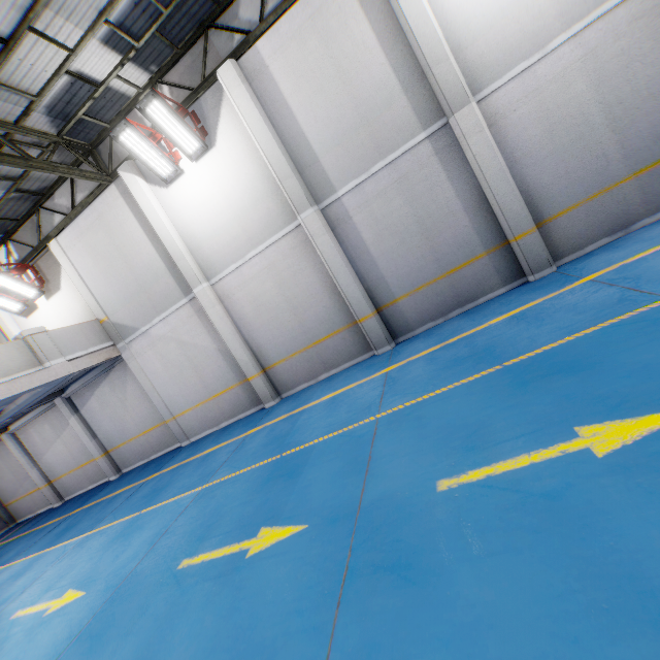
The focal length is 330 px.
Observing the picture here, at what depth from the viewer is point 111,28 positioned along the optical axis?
22.6 feet

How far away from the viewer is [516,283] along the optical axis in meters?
7.74

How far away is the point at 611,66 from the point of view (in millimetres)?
6375

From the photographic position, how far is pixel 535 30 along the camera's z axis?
6504 mm

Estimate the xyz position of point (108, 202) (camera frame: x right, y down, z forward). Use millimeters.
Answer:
(-6583, -3790, 9820)

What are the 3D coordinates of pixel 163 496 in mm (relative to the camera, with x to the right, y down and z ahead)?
(-3789, 3789, 7508)

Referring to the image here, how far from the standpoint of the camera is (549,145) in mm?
6922

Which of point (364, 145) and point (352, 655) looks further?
point (364, 145)

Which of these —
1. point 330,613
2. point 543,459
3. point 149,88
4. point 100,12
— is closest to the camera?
point 330,613

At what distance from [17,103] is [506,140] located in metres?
10.8

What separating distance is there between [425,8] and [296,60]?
2888 millimetres

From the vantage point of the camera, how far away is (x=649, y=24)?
6098mm

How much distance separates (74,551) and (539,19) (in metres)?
14.7

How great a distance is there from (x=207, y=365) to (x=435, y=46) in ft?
32.5

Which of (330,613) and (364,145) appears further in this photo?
(364,145)

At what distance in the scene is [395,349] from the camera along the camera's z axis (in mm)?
8422

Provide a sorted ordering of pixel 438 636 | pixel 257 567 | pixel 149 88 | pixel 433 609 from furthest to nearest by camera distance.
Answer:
pixel 149 88
pixel 257 567
pixel 433 609
pixel 438 636

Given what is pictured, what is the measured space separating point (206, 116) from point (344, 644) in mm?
10384

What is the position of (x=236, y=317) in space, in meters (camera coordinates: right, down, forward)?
(-2.76, -0.38, 9.77)

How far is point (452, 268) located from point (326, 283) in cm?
318

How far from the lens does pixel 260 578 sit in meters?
3.33

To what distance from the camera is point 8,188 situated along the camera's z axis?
30.7 ft

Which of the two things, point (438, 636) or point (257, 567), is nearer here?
point (438, 636)
